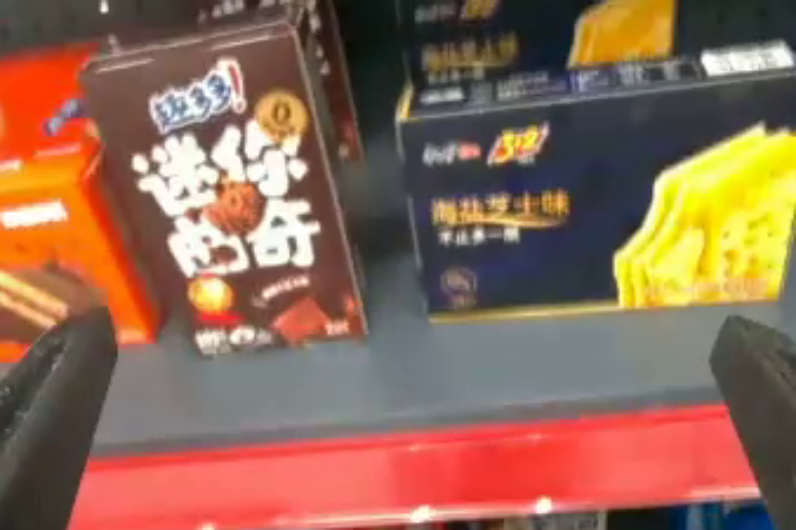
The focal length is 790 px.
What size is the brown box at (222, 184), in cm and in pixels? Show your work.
Physical size ≈ 14.4 cm
Edges: (190, 34), (257, 347)
Size in pixels = sqrt((257 - 190)^2 + (347 - 34)^2) = 320 px
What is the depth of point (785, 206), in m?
0.318
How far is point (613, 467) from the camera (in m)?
0.326
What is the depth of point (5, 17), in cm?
50.3
